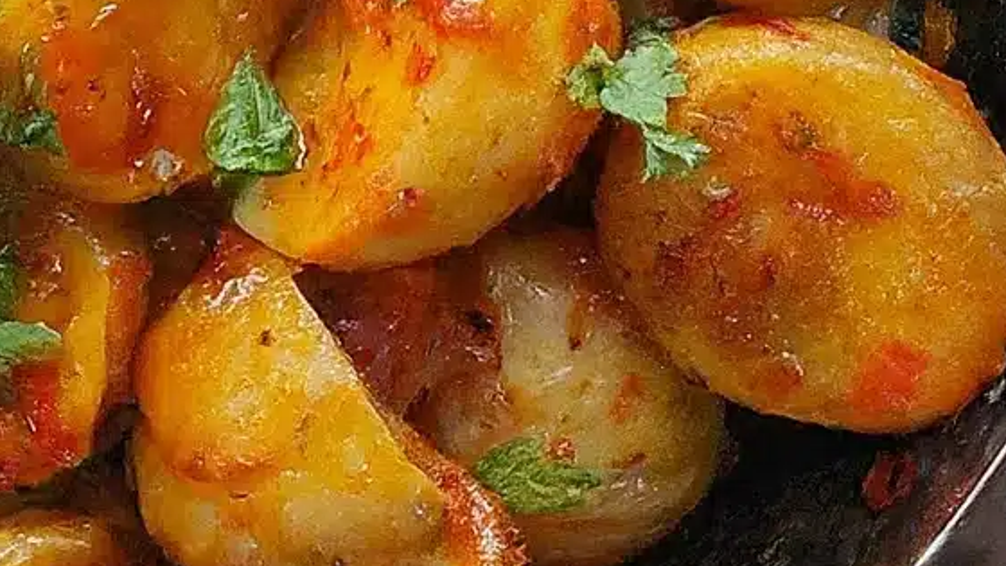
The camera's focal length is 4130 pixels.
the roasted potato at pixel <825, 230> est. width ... 5 cm
